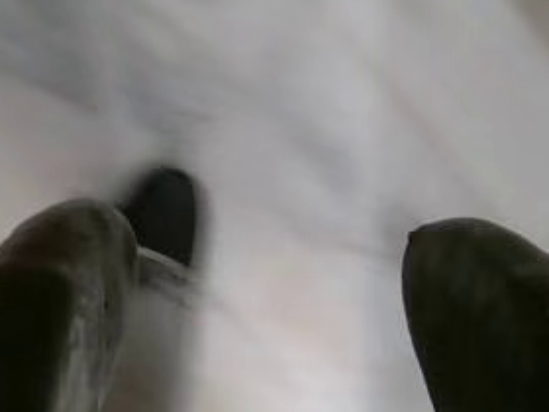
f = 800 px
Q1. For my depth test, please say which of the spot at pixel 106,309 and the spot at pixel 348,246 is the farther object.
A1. spot at pixel 348,246

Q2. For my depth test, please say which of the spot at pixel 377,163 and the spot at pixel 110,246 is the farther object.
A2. spot at pixel 377,163

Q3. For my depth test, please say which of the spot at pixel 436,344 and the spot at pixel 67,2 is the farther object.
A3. spot at pixel 67,2

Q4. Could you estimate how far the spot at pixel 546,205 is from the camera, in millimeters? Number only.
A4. 662

